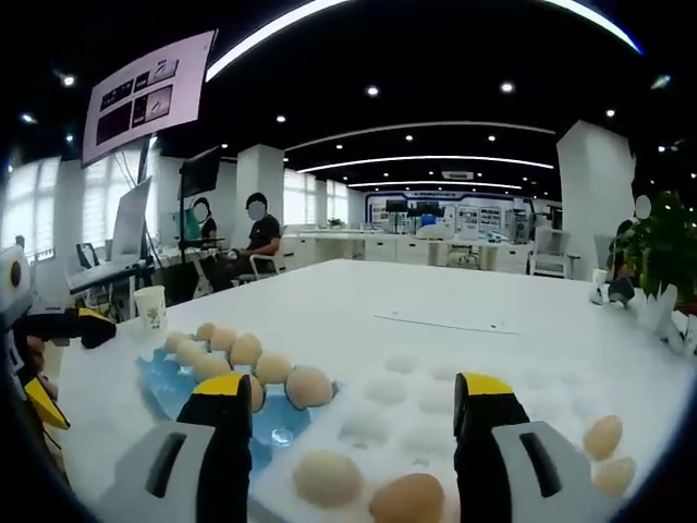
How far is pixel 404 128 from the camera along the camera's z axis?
3.559m

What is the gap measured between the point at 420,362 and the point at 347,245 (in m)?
3.805

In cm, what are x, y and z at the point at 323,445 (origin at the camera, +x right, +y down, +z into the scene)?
(-2.0, 12.3, 12.7)

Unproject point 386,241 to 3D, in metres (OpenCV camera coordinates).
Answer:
(0.407, -0.352, 2.763)

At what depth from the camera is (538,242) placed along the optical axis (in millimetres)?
2132

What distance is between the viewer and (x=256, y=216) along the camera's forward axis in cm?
218.7

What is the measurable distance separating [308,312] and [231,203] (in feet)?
17.469

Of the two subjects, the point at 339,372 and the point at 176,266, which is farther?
the point at 176,266

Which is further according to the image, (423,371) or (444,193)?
(444,193)

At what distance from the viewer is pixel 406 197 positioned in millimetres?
5867

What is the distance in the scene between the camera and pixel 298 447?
12.2cm

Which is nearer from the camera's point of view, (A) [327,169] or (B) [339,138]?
(B) [339,138]

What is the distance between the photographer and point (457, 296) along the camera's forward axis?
0.552 meters

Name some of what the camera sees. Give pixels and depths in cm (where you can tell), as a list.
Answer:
- white tray (436, 415): 15.3 cm
- blue egg tray (163, 382)

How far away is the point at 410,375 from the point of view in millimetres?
212

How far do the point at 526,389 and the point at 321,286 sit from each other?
58.6 centimetres

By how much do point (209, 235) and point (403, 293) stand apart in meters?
2.405

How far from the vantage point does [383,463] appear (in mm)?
110
